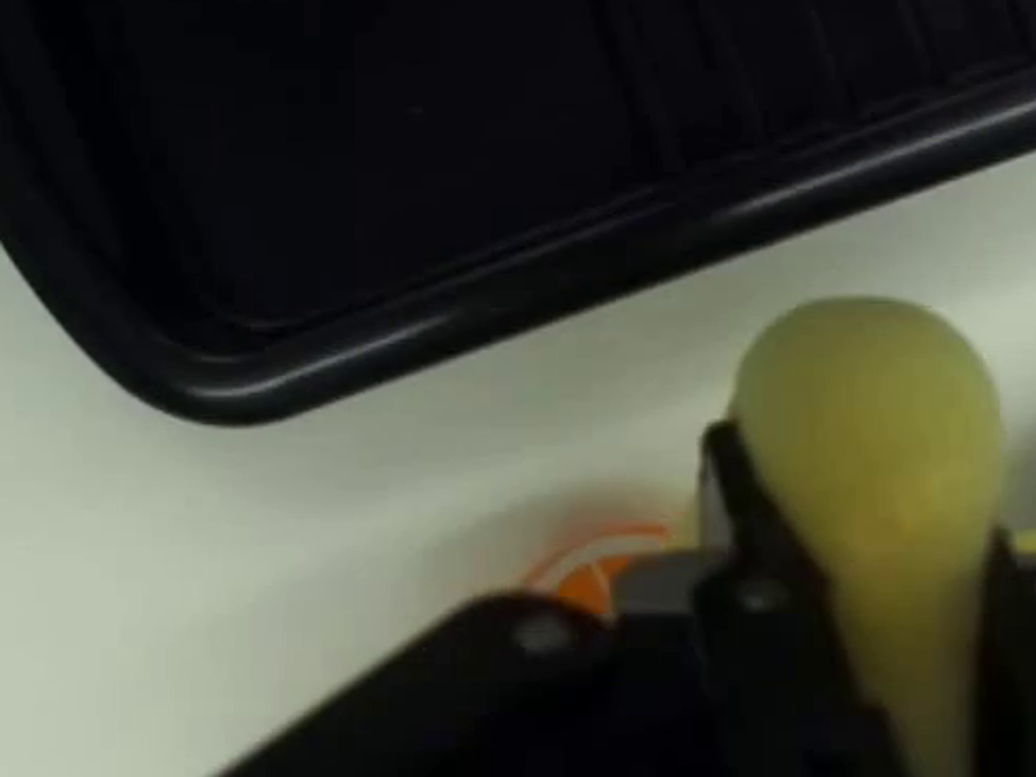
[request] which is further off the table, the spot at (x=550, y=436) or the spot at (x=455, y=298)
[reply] the spot at (x=455, y=298)
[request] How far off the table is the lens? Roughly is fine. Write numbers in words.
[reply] thirty-two centimetres
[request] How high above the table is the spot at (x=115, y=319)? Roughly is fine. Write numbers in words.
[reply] three centimetres
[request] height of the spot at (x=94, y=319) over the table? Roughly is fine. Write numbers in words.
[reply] three centimetres
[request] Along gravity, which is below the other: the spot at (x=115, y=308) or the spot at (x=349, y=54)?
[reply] the spot at (x=349, y=54)
